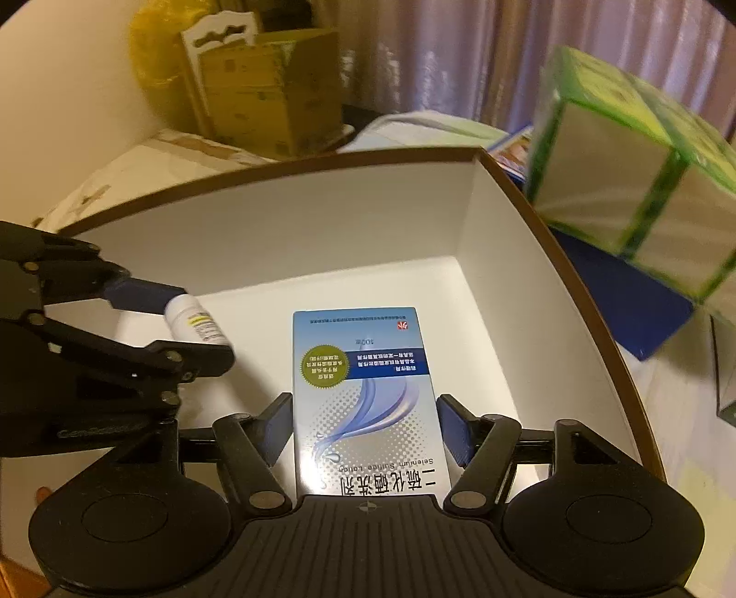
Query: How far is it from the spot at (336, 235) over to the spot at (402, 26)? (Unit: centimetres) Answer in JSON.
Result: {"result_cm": 136.5}
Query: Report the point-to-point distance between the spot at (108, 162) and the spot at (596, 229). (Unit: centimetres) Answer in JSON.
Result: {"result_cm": 163.2}
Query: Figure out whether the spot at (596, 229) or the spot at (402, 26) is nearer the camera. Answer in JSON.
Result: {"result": "spot at (596, 229)"}
